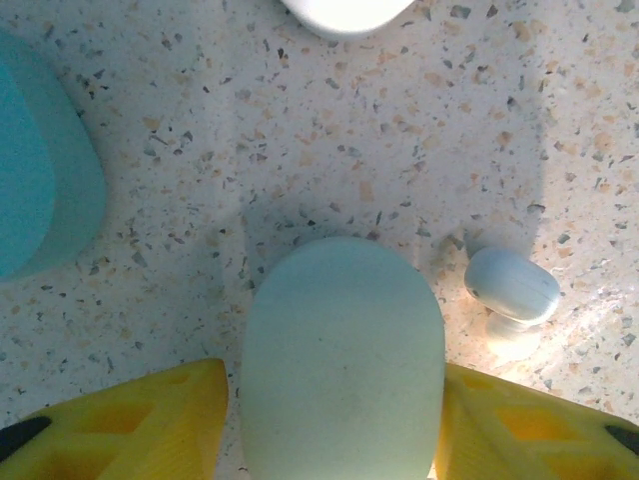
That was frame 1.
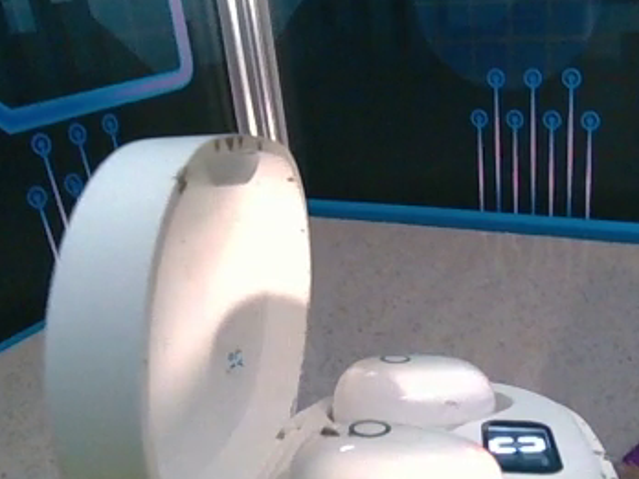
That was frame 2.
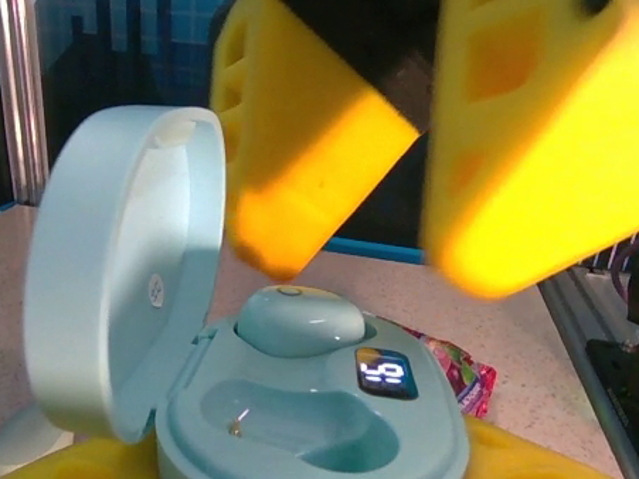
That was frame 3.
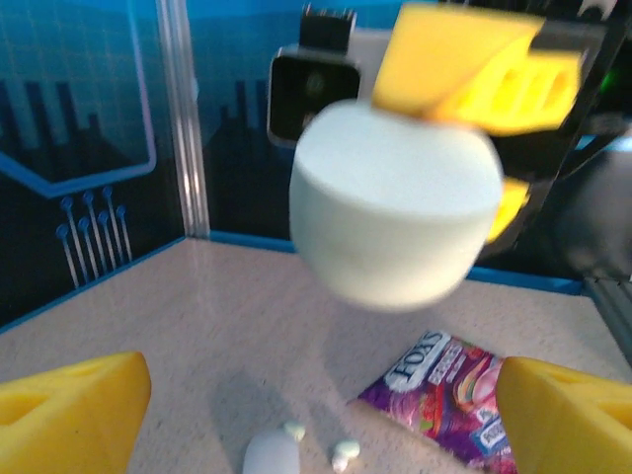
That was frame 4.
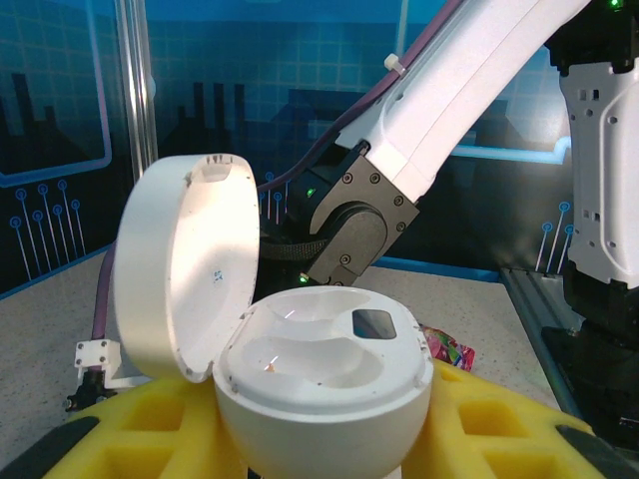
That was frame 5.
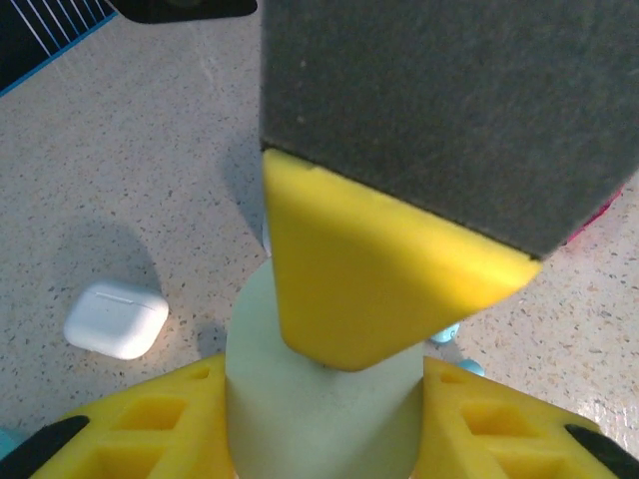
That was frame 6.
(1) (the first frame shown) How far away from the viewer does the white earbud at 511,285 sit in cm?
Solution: 8.6
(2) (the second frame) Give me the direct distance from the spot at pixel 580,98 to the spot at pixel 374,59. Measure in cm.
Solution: 21.7
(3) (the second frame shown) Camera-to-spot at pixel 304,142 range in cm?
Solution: 83.1
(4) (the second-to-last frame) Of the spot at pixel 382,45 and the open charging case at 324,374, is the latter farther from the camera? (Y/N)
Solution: N
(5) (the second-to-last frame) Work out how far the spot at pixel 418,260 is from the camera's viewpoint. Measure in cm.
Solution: 75.5
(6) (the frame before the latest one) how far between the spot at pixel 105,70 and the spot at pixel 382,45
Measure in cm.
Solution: 50.2
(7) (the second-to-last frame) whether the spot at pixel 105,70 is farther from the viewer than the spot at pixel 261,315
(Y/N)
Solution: Y
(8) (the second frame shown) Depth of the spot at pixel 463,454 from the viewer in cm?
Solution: 6.4
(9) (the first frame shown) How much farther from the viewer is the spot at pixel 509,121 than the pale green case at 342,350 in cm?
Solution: 2.4
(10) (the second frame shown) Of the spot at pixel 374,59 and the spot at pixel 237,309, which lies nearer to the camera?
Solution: spot at pixel 237,309
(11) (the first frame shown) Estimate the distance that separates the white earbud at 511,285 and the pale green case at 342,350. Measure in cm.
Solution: 4.2
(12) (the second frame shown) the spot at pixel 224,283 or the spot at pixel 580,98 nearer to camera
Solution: spot at pixel 224,283
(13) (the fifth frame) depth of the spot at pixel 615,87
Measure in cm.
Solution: 27.4
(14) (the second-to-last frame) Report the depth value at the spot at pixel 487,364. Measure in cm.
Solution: 44.7
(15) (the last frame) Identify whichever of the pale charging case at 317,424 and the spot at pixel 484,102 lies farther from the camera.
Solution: pale charging case at 317,424
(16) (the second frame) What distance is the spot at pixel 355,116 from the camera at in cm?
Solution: 78.4
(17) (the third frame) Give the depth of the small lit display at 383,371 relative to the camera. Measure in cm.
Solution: 8.0
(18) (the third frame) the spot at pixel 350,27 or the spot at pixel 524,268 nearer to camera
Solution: spot at pixel 524,268
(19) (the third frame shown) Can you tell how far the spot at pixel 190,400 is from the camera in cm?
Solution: 6.7
